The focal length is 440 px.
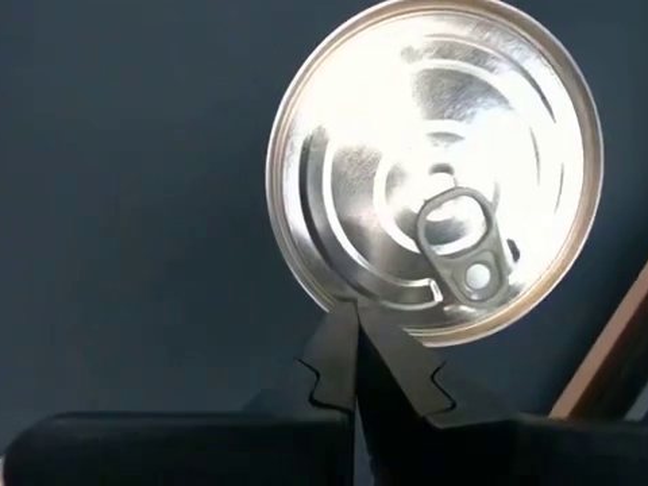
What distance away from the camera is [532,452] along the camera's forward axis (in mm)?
36

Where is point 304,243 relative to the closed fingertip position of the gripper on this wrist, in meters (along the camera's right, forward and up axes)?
(-0.014, 0.009, 0.019)

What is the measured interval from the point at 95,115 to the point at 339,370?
4.71 inches

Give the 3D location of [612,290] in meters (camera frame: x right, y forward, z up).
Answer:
(0.114, 0.174, -0.019)

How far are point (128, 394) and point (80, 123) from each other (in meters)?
0.096

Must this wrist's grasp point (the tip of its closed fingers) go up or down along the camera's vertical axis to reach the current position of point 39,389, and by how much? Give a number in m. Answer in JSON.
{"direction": "down", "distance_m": 0.033}

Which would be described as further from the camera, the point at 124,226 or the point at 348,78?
the point at 124,226

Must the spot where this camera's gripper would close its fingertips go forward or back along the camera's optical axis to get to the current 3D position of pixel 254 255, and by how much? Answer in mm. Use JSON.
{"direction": "forward", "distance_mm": 44}

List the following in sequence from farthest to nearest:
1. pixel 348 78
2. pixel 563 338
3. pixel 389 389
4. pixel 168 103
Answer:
pixel 563 338, pixel 168 103, pixel 348 78, pixel 389 389

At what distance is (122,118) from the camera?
5.50 inches

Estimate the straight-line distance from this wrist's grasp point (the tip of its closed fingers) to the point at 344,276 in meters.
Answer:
0.015

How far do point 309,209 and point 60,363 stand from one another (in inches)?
4.26

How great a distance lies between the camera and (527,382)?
17.7 centimetres

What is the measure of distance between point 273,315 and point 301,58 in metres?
0.089

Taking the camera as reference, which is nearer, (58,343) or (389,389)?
(389,389)

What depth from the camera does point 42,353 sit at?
0.491 ft

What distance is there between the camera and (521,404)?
0.178 metres

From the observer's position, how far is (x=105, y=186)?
0.143 metres

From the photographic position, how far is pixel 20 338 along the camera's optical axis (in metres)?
0.148

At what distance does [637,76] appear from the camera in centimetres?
16.0

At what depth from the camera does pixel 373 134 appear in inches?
4.63

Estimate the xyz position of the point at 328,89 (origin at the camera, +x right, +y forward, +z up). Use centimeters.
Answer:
(0.1, 11.6, 4.0)

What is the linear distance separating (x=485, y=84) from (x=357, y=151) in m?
0.037

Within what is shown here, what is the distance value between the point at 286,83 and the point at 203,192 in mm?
46

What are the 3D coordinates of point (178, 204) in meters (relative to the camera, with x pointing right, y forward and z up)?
(-0.049, 0.147, 0.013)

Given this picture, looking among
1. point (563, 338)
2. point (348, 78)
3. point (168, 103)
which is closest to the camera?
point (348, 78)
